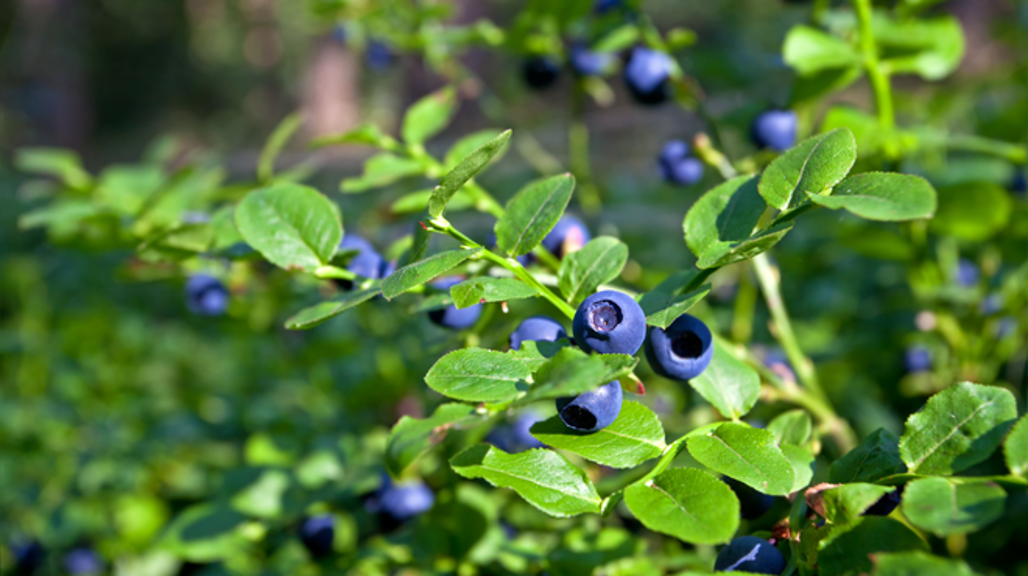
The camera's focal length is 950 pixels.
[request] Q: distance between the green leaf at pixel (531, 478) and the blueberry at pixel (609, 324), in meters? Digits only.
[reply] 0.019
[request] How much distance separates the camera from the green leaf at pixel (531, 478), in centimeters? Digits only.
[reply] 10.3
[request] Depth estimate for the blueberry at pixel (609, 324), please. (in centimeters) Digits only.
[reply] 10.2
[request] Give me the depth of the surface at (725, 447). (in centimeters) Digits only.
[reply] 10.4
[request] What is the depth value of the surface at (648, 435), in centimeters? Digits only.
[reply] 10.7
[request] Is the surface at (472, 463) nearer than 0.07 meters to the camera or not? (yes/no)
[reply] no
